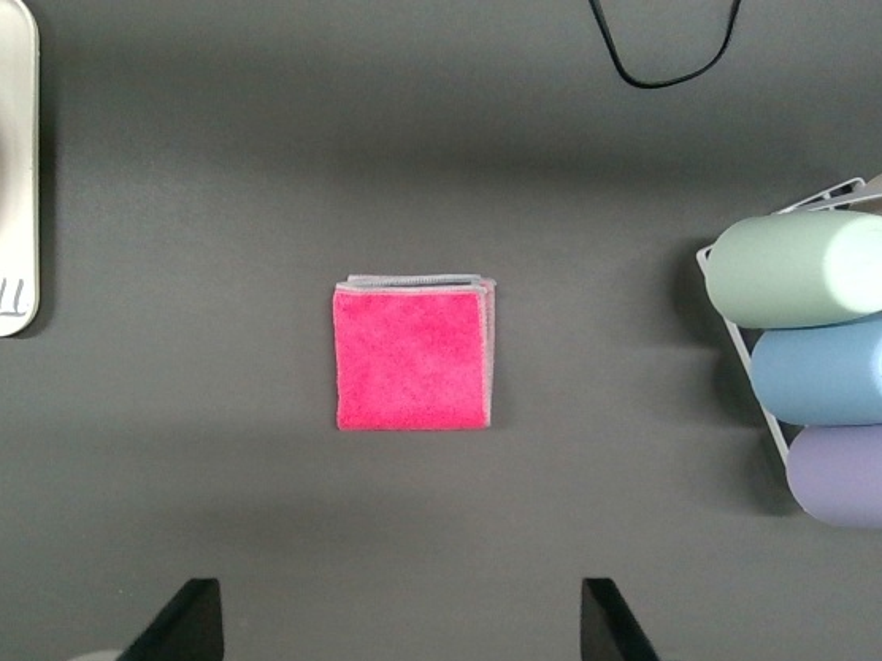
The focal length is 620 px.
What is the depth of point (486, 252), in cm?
48.3
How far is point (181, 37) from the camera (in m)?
0.471
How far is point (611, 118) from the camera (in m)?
0.467
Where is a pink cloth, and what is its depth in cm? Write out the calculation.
Position in the image: (413, 340)
Endpoints: (337, 352), (492, 352)
Apparent span = 492 - 337 = 155 px
Real span: about 12.2 cm
Distance from the camera = focal length * real span / apparent span = 620 * 12.2 / 155 = 48.8 cm
